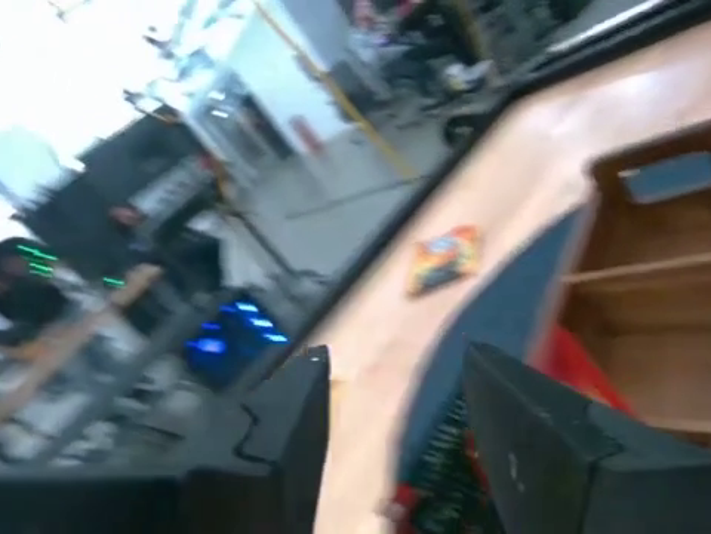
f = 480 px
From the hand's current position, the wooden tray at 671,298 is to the right.
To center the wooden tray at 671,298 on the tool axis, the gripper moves 129 mm to the right and 25 mm down.
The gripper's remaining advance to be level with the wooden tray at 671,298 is 93 mm.
